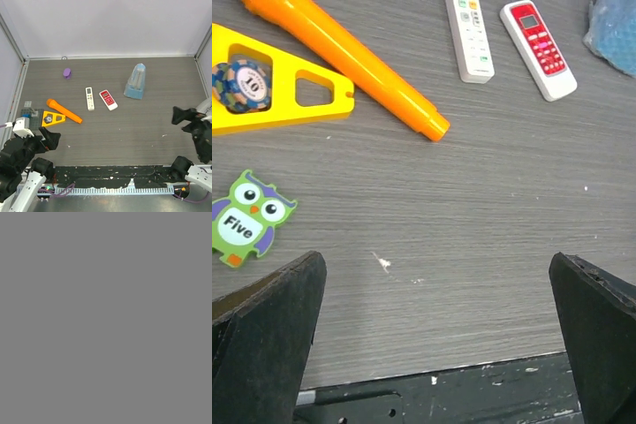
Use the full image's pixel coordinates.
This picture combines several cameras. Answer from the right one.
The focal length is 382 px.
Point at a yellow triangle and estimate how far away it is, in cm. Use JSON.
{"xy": [274, 93], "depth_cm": 32.5}
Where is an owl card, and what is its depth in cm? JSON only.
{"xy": [243, 218], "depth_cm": 29.1}
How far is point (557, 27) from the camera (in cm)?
52.7
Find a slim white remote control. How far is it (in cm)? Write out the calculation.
Position in the image: (469, 37)
Endpoints: (453, 44), (486, 37)
Size in the image = √((486 − 453)² + (44 − 37)²) = 34 px
True size ≈ 4.0 cm
Distance from the camera = focal length × true size / size in the image = 382 × 4.0 / 34 = 44.9 cm
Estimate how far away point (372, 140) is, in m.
0.372
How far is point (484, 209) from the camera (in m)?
0.410
